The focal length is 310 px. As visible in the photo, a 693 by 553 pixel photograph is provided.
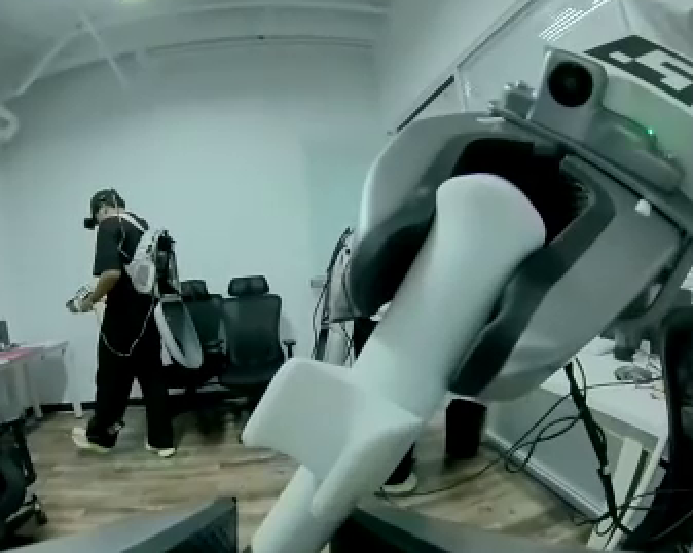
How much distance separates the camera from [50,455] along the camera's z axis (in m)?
1.319

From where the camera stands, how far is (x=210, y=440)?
177.8cm

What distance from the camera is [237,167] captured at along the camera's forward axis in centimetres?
261.4

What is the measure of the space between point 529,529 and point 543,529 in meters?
0.071

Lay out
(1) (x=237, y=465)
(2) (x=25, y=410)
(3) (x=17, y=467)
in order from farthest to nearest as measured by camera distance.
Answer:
(2) (x=25, y=410) > (1) (x=237, y=465) > (3) (x=17, y=467)

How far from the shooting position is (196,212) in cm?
250.4

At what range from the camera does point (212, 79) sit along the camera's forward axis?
257.7 cm

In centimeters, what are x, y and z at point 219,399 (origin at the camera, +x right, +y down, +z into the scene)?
(-113.9, 109.3, 246.4)

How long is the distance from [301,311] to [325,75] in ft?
7.505

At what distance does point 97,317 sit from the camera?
2.200 metres

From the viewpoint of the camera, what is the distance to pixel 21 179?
6.507ft

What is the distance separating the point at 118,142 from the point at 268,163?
4.533ft

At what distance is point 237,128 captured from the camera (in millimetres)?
2626

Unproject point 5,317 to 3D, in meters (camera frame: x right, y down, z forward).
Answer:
(-3.151, 0.196, 1.848)

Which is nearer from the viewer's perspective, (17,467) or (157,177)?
(17,467)

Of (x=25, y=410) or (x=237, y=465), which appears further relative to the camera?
(x=25, y=410)

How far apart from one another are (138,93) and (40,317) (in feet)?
7.495

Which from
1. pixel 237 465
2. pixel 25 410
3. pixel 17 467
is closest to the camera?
pixel 17 467

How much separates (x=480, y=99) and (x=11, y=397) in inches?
169.27

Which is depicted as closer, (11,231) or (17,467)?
(17,467)

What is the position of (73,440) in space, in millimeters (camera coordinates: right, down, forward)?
(-2070, 1175, 1562)

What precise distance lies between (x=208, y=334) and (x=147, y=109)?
2.141 m

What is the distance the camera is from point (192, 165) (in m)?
2.505
